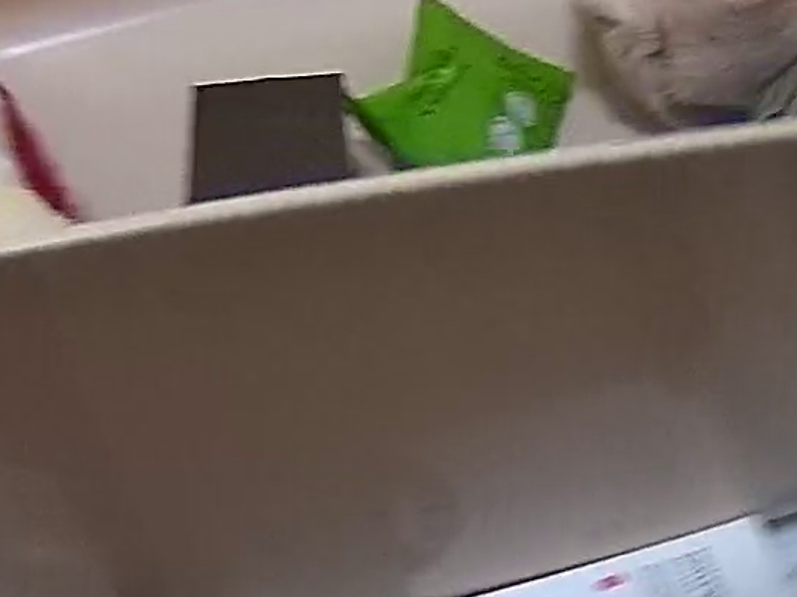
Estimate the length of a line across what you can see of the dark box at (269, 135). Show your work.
Physical size ≈ 3.1 cm
Opposite edges: (190, 144), (345, 127)
Apparent size = √((345 - 190)² + (144 - 127)²) = 156 px
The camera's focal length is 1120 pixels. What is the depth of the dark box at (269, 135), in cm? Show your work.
Distance = focal length · physical size / apparent size = 1120 · 3.1 / 156 = 22.3 cm
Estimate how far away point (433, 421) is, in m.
0.123
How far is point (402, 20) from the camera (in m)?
0.274
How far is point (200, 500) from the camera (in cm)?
12.5
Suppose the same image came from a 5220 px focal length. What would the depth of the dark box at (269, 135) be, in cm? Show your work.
Distance = focal length · physical size / apparent size = 5220 · 3.1 / 156 = 103.7 cm
